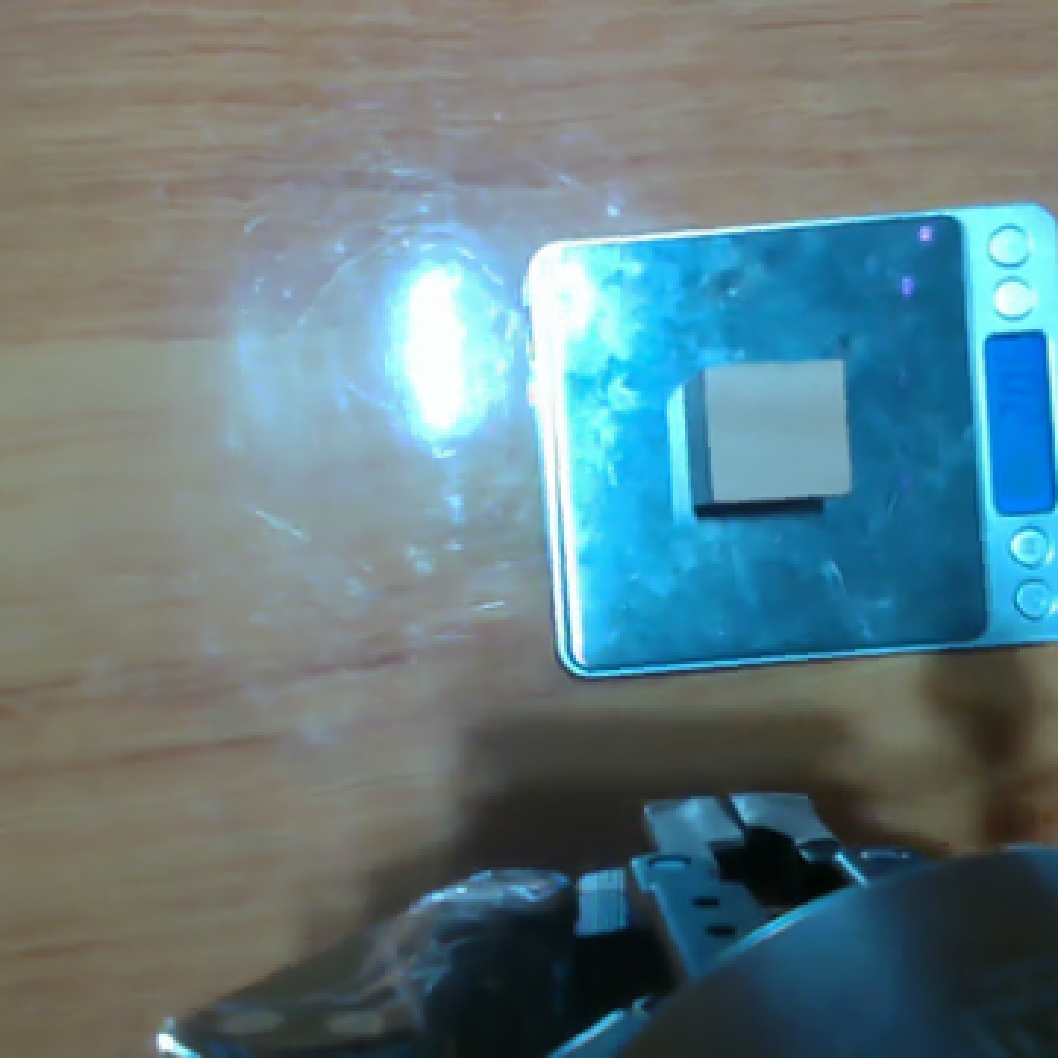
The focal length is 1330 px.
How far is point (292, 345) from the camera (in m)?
0.33
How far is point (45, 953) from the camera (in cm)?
32.6
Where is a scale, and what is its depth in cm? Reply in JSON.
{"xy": [745, 336], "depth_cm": 31.6}
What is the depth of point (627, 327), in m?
0.32
